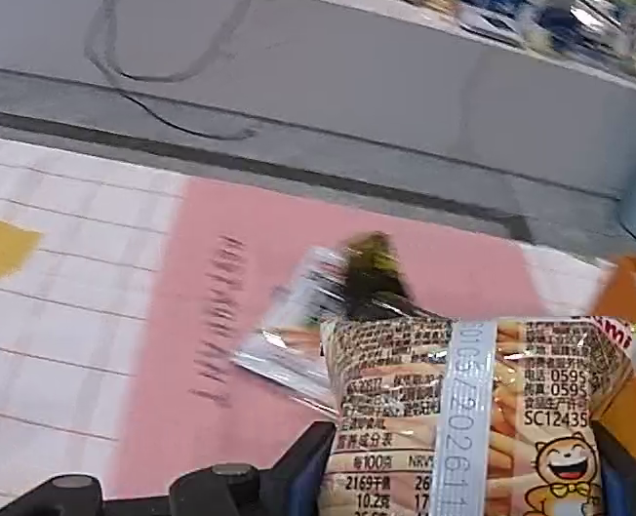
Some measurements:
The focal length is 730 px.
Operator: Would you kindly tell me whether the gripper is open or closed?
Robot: Partly open, around a packet
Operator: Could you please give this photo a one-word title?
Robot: Snacks
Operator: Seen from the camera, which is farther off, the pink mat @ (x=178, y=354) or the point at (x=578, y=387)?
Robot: the pink mat @ (x=178, y=354)
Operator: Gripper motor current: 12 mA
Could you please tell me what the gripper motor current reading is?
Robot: The gripper motor current reading is 12 mA.
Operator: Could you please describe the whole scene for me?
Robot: A dark gripper at the bottom of the view is holding a shiny snack packet with printed text and a smiling cartoon bear. Behind it, other small packaging lies on a pink and white surface with thin lines across the white parts. Further back there is a grey surface with a loose thin cord, and some blurry items sit at the top right.
